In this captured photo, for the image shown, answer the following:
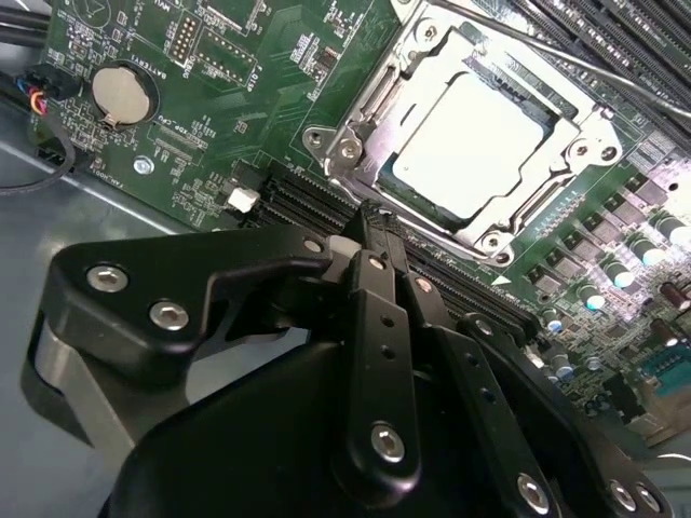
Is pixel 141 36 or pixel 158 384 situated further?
pixel 141 36

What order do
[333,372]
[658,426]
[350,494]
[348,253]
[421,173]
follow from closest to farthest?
1. [350,494]
2. [333,372]
3. [348,253]
4. [421,173]
5. [658,426]

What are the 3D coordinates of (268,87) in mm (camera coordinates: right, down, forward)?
(-27, -60, 151)

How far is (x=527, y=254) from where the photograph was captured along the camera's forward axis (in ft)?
0.599

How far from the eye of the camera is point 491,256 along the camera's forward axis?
0.589 ft

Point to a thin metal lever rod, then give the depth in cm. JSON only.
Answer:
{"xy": [582, 64], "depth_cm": 14.1}

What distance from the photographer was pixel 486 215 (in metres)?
0.167

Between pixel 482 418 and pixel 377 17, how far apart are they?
0.406 ft

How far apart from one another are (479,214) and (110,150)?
0.481 feet

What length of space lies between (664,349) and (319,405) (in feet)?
0.690

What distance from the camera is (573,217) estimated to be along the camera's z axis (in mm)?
172

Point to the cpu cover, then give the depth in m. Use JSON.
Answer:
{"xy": [361, 124], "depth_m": 0.151}

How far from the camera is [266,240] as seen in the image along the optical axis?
103 millimetres

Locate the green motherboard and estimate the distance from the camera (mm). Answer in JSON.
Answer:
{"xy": [270, 76], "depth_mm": 149}

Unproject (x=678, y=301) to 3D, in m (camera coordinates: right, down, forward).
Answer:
(0.142, 0.019, 0.180)

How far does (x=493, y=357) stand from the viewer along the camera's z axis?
10.7 centimetres

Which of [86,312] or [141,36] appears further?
[141,36]

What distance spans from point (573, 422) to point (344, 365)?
5.3 centimetres

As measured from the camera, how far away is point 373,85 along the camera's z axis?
0.476ft

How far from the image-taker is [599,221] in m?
0.168
